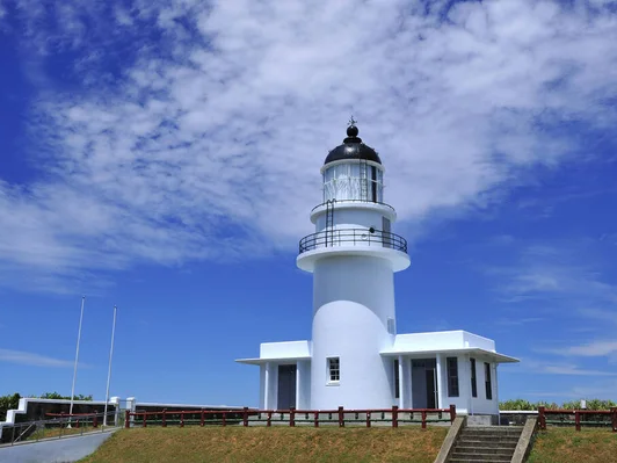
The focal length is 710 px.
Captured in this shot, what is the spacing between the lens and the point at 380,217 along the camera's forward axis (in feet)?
92.1

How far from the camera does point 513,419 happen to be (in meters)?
28.3

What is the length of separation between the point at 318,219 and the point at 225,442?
9.73 meters

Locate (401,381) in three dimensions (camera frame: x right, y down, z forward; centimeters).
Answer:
(345, 553, 2605)

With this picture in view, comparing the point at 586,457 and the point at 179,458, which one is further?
the point at 179,458

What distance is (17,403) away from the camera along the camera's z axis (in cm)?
2983

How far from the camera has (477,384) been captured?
26.2 metres

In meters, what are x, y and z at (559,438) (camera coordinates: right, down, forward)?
(6.77, 5.56, 18.95)

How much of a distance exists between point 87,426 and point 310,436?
1065cm

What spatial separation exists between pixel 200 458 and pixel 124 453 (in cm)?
357

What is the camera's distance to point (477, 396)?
26.0 meters

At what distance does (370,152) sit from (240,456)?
1304cm

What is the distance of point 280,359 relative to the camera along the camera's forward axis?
28607 mm

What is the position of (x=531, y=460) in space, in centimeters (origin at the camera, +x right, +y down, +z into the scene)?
(572, 585, 1801)

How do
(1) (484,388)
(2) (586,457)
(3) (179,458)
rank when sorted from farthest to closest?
(1) (484,388), (3) (179,458), (2) (586,457)

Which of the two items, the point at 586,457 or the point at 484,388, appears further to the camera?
the point at 484,388

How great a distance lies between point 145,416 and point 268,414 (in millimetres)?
5311

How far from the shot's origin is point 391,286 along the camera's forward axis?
28125mm

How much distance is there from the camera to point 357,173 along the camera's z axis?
93.0ft

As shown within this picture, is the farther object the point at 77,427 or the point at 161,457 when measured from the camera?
the point at 77,427

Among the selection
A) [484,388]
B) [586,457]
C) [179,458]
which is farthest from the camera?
[484,388]

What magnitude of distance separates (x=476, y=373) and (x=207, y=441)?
1014cm

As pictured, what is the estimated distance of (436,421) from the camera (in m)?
21.6
